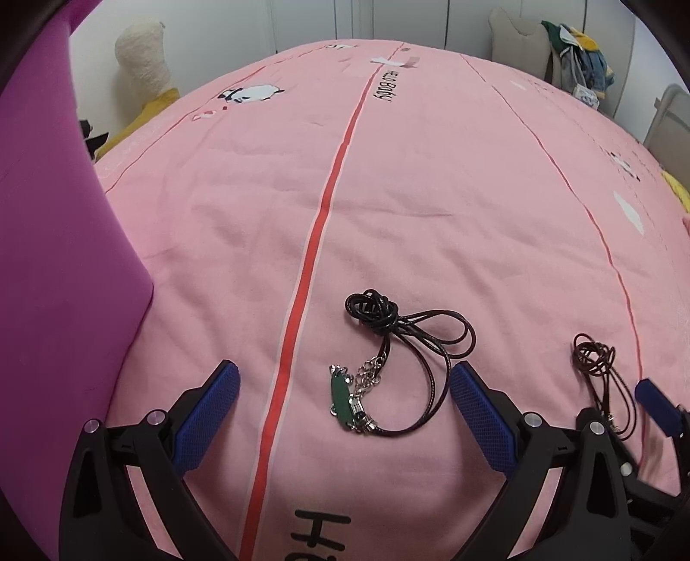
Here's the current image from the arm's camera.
Need the closer of the point at <471, 227> and the point at <348, 136> to the camera.
point at <471, 227>
In this picture, how far from the camera is the point at <176, 412>, in mm? A rough figure will do.
67
Looking at this photo, is the point at <397, 440> or the point at <300, 240> farther from where the picture was taken?
point at <300, 240>
Given the point at <558, 377> and the point at <175, 259>, return the one farther from the camera.
point at <175, 259>
Q: distance between the point at <558, 377> and the point at <348, 136>, in mm? A rough figure will do.
240
